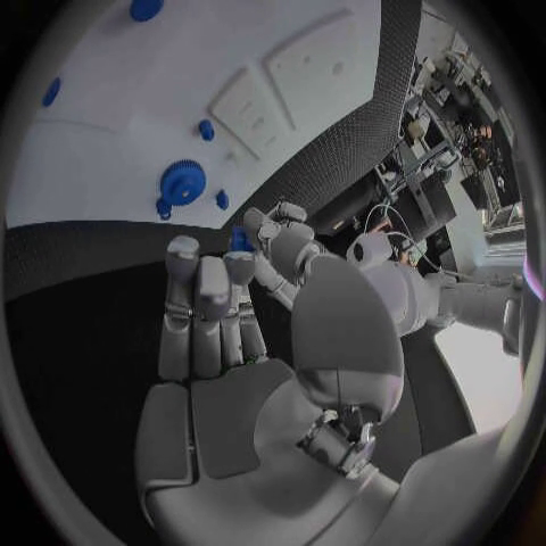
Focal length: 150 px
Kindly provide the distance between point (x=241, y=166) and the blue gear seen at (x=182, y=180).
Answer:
9.5 centimetres
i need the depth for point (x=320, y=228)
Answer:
133.9 centimetres
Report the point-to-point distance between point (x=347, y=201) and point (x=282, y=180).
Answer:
113.5 centimetres
